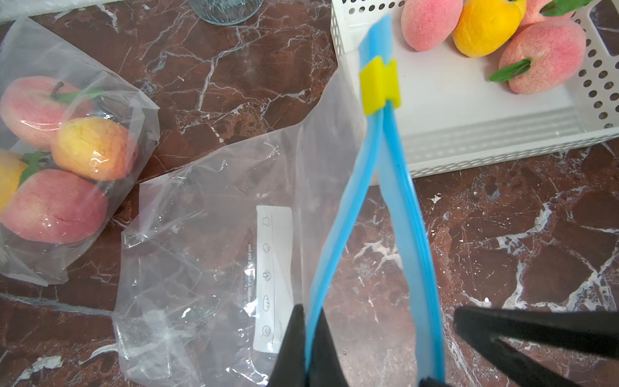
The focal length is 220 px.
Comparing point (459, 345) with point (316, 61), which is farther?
point (316, 61)

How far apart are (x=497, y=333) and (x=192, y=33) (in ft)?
1.48

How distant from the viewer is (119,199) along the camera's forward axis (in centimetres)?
26.1

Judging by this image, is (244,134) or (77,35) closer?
(244,134)

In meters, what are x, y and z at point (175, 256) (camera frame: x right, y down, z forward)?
(-0.157, 0.071, 0.256)

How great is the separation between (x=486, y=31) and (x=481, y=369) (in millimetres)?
375

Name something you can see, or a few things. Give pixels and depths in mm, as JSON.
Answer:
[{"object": "empty zip-top bag", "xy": [207, 234], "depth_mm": 261}, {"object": "yellow slider", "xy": [380, 85], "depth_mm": 65}]

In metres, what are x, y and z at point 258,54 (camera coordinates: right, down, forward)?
(-0.075, -0.192, 0.323)

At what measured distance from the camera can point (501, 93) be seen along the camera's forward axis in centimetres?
30.5

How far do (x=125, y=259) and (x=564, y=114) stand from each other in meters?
0.60

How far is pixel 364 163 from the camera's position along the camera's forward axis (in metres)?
0.07

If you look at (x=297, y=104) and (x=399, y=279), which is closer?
(x=399, y=279)

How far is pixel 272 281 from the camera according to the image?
0.25 m

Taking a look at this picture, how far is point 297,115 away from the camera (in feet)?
0.99

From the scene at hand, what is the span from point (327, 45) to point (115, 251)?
0.39m

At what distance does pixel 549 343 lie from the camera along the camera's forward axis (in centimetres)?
8.0

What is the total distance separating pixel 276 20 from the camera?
1.105 ft

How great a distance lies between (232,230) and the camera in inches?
10.26
